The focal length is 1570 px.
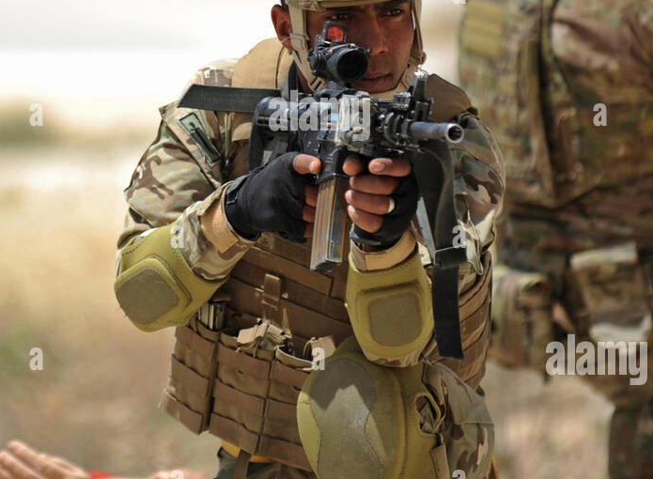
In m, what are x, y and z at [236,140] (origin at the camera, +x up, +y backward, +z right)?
(0.22, -3.41, -0.20)

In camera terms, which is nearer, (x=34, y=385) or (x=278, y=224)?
(x=278, y=224)

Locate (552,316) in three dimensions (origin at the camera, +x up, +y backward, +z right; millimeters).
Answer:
(-251, -5116, 734)

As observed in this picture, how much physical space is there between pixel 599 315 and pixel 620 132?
59 centimetres

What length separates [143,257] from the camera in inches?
130

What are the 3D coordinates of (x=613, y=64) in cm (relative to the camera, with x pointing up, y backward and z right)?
(54, -480, 88)

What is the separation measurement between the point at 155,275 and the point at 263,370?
1.28 feet

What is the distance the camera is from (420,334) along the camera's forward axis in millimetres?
3204

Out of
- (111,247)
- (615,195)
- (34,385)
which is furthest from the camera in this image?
(111,247)

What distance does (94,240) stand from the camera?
29.9ft

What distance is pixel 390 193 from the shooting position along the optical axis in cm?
298

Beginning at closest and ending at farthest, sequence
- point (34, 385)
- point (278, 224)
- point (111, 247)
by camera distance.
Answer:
point (278, 224)
point (34, 385)
point (111, 247)

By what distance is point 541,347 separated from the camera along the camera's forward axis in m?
5.09

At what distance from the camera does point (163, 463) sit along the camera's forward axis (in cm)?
685

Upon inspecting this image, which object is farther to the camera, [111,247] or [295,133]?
[111,247]

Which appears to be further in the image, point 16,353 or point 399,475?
point 16,353

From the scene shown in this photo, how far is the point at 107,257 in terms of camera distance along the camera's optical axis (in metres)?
8.96

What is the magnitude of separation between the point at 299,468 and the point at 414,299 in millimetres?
588

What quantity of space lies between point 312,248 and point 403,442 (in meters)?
0.51

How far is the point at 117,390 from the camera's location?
7601mm

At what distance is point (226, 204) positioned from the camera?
3160mm

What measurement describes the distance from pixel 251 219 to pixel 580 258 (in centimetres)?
217

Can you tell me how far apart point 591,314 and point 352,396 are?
75.3 inches
